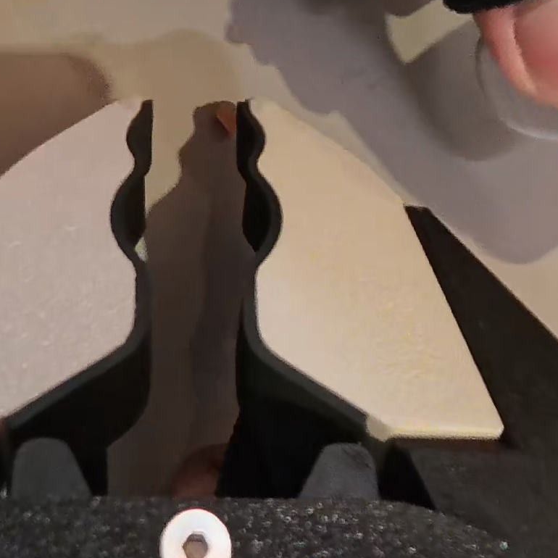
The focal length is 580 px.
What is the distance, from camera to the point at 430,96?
0.173m

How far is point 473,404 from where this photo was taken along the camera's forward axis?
7.5cm

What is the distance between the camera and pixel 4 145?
0.456 feet

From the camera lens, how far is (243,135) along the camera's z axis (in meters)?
0.116
